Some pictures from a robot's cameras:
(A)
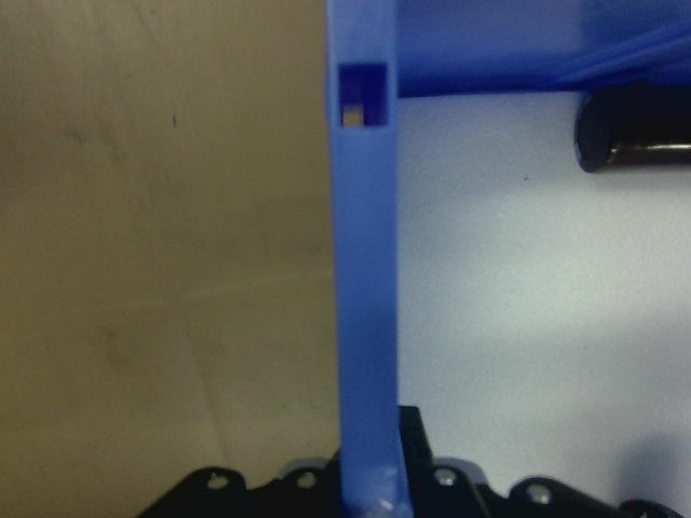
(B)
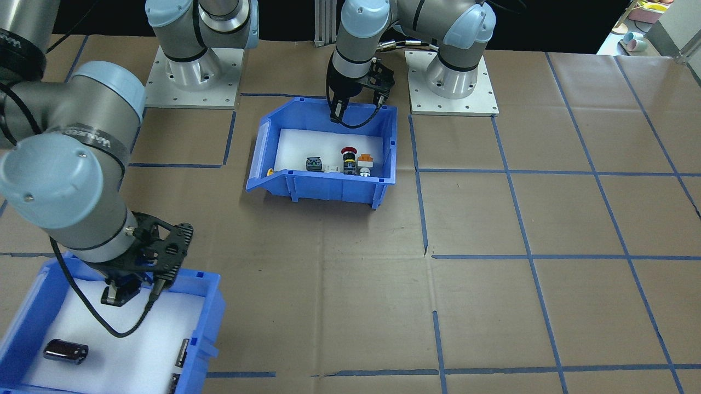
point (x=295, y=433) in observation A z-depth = 361 mm
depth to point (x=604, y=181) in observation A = 310 mm
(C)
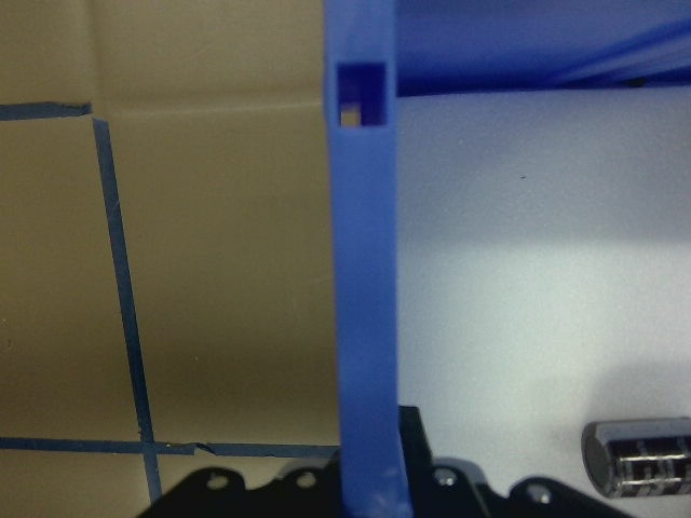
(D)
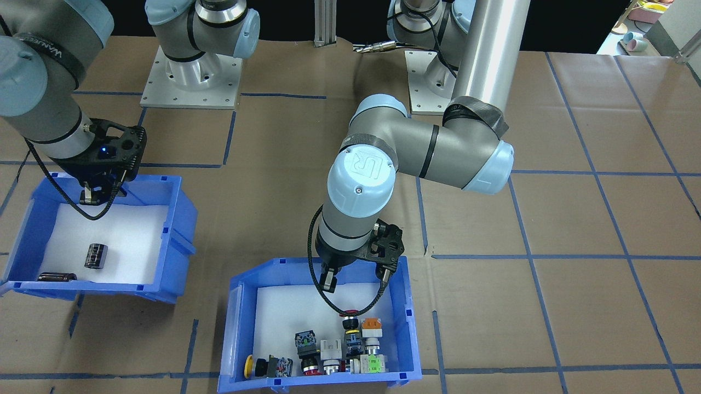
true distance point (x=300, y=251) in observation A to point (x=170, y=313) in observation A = 99 mm
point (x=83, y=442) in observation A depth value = 363 mm
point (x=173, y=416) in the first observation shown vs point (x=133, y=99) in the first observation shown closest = point (x=133, y=99) in the first observation shown
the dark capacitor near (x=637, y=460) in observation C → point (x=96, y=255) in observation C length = 361 mm
